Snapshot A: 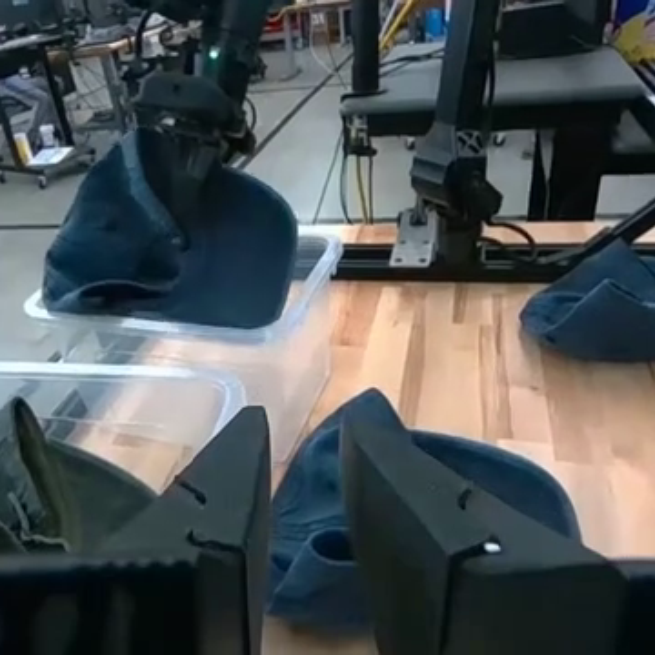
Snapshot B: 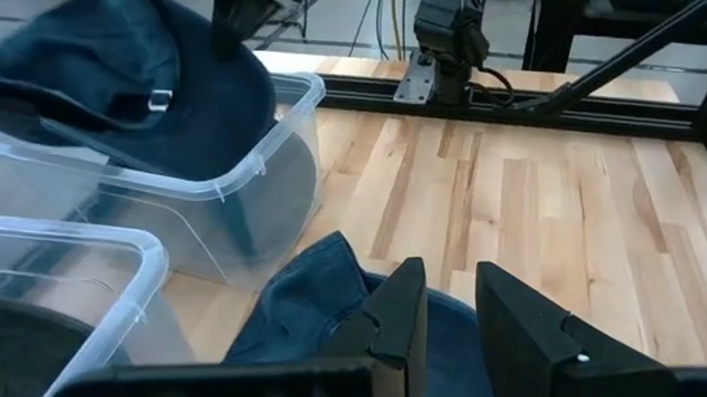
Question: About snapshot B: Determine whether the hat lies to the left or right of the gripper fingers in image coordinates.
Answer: left

